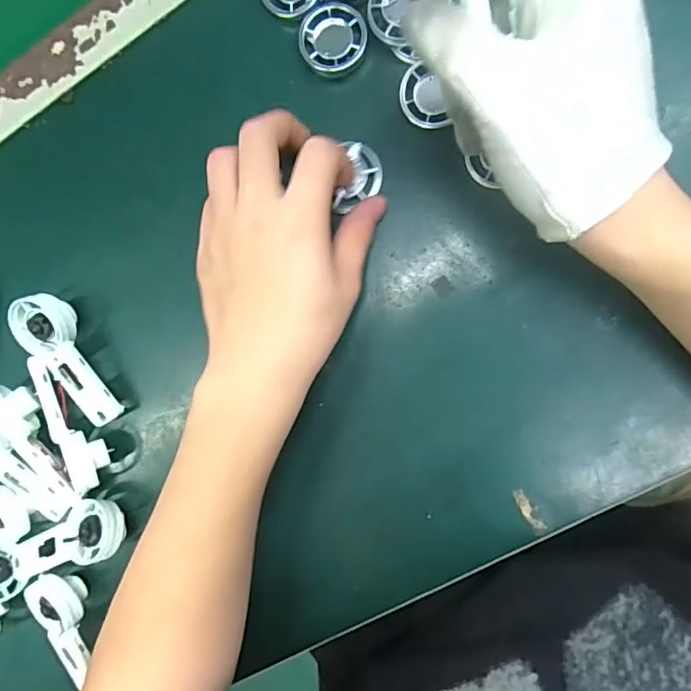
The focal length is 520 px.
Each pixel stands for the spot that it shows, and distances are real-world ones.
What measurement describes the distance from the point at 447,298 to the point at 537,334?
57 millimetres

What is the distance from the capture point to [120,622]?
0.283m

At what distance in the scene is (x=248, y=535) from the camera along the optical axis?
29.3 centimetres

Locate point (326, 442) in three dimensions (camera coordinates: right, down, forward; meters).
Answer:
(-0.012, 0.061, 0.325)

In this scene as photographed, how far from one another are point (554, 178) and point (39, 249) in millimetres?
330

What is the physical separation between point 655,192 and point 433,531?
0.221 m

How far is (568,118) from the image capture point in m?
0.196

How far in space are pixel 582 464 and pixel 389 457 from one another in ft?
0.373

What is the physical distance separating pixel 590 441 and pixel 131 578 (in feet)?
0.900

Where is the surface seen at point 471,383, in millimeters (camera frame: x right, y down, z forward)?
(77, 23, 315)

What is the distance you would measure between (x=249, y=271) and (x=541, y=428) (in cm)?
19.4

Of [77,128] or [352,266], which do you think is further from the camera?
[77,128]

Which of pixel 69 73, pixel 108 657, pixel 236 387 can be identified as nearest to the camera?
pixel 236 387

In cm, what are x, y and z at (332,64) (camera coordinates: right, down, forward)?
(-0.7, -16.5, 30.6)

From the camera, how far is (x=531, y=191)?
0.204 metres

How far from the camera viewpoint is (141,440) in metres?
0.360

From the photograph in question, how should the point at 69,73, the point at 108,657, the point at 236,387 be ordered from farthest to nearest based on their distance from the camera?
1. the point at 69,73
2. the point at 108,657
3. the point at 236,387

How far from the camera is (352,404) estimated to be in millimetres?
321

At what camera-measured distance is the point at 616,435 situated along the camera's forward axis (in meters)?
0.301

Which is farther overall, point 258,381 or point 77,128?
point 77,128

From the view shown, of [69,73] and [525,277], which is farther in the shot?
[69,73]

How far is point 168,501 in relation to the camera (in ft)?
0.917

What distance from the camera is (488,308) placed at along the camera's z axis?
0.309 m
